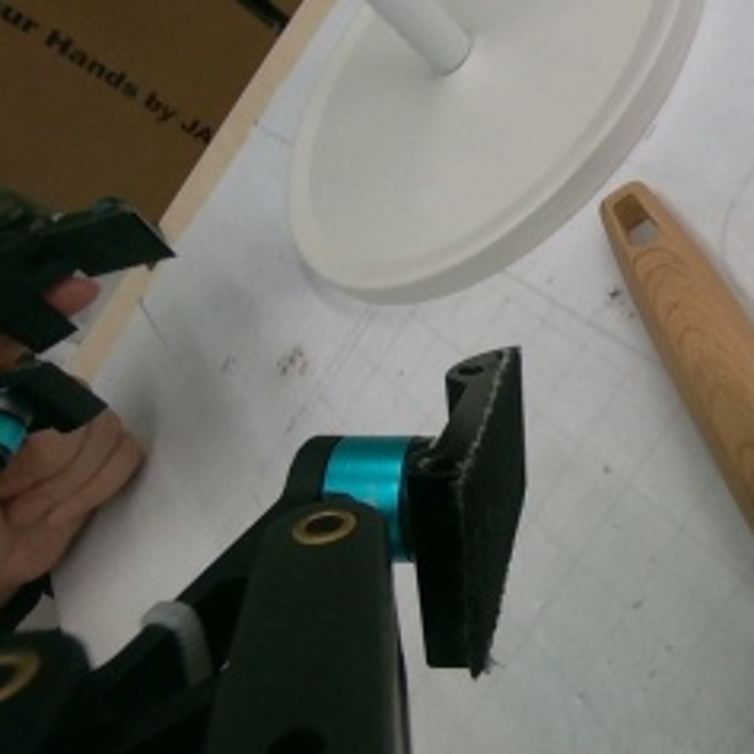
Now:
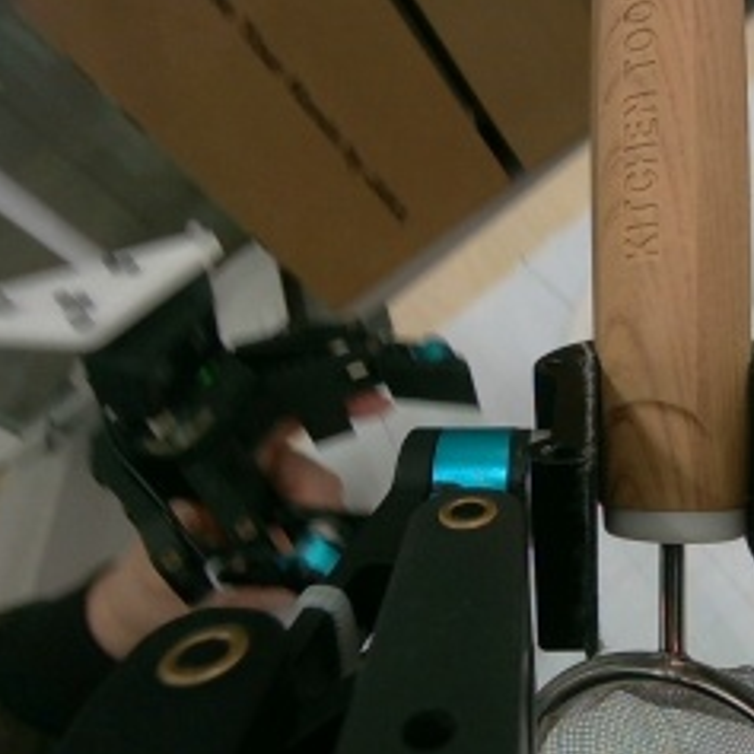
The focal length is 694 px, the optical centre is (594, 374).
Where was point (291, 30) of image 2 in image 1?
out of view
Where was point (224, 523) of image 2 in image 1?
out of view
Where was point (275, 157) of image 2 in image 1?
[67, 120]
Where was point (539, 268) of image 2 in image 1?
[268, 122]
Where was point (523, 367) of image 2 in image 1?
[264, 224]
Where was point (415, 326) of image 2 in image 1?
[178, 226]
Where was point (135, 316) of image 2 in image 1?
out of view
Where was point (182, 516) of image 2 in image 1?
out of view
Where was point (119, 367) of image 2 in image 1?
out of view
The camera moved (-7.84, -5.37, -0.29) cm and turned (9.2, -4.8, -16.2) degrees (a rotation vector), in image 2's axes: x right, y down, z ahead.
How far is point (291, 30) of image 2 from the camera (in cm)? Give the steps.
Match in image 1: out of view, so can't triangulate
Estimated depth ≈ 154.8 cm
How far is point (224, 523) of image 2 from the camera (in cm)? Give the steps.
Match in image 1: out of view, so can't triangulate
Estimated depth ≈ 22.6 cm
